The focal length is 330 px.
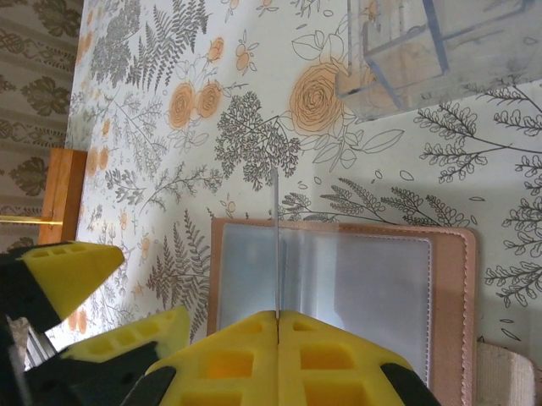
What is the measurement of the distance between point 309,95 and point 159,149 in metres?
0.17

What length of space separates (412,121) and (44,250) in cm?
25.1

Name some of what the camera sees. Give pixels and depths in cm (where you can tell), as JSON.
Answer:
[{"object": "rack", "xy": [415, 59]}, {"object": "wallet", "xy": [453, 288], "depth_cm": 12.8}]

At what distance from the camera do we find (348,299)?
0.16m

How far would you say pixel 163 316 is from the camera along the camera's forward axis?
0.587 ft

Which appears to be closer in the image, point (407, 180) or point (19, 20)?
point (407, 180)

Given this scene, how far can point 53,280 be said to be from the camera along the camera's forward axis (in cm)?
23.0

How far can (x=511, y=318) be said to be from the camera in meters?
0.11

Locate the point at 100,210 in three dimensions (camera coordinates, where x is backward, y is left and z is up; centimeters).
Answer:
(-39.5, 20.8, -0.9)

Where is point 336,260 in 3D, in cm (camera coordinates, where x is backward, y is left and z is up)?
(-16.5, -3.1, -2.9)

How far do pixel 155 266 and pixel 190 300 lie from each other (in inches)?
2.42

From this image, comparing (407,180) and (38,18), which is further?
(38,18)

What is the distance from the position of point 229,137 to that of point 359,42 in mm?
107

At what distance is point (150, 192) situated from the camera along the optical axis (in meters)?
0.31

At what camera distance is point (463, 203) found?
128mm

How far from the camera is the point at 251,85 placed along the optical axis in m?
0.22

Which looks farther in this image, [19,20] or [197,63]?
[19,20]

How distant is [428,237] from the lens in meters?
0.14
